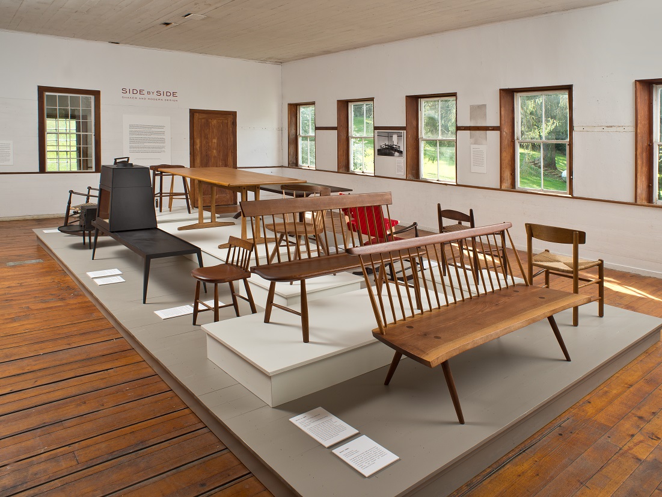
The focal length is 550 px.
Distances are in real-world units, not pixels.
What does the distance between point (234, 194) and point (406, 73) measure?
4.62 metres

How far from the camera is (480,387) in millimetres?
3193

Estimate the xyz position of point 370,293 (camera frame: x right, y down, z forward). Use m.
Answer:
(0.20, 0.23, 2.77)

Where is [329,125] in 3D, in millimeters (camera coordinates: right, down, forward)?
(-22, -2473, 11096)

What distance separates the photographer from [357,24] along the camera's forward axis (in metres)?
8.18

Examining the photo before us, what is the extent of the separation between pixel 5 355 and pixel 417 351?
3088 millimetres

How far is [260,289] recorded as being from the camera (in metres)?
4.73

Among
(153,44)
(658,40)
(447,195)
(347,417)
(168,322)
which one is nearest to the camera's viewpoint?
(347,417)

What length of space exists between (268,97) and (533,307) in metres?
10.1

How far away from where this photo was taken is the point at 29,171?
969cm

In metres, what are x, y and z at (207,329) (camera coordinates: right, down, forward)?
(-0.80, 0.53, 3.61)

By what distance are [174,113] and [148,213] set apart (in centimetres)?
503

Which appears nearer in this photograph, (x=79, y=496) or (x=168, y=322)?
(x=79, y=496)

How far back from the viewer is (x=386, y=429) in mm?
2772

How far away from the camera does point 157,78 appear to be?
10754 mm

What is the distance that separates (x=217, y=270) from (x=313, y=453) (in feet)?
6.96

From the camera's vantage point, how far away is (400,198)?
9.58 metres

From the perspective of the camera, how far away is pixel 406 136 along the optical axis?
30.3ft

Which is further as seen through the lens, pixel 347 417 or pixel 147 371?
pixel 147 371

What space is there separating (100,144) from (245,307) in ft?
22.7

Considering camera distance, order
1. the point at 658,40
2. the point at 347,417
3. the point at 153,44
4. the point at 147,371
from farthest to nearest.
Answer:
the point at 153,44 → the point at 658,40 → the point at 147,371 → the point at 347,417

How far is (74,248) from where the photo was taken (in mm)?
7312

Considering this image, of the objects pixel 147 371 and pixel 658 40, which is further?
pixel 658 40
